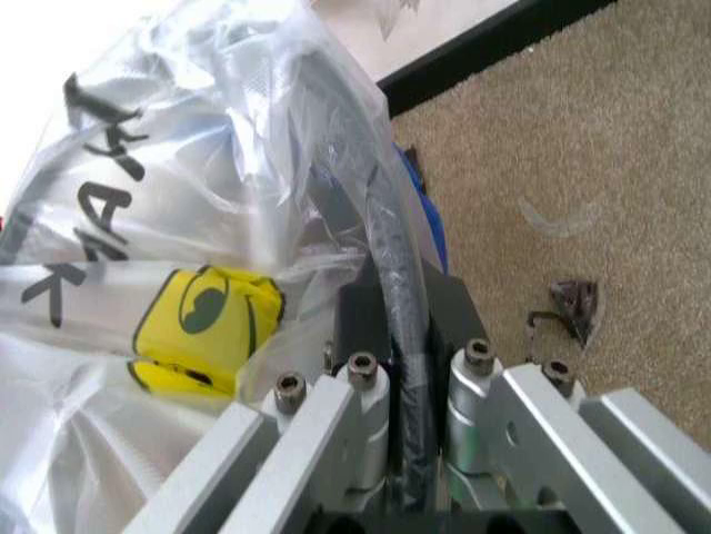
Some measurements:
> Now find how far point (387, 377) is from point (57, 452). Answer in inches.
5.1in.
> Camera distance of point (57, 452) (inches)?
5.2in.
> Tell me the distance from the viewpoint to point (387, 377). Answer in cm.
9.1cm.
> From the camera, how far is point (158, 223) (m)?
0.154m.
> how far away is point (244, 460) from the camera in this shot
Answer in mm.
70mm.
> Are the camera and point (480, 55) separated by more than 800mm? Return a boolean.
False
